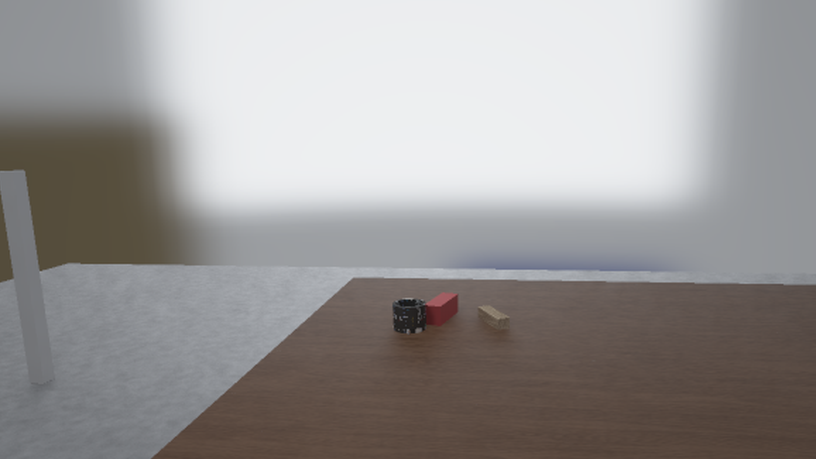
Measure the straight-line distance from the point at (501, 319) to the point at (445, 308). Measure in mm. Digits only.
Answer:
107
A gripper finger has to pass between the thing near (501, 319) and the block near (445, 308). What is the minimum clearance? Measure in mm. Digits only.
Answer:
45
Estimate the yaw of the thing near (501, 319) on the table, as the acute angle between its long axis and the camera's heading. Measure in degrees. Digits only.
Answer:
17
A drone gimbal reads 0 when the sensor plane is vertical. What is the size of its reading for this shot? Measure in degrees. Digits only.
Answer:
9
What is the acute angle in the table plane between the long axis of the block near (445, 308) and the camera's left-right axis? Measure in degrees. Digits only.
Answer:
65
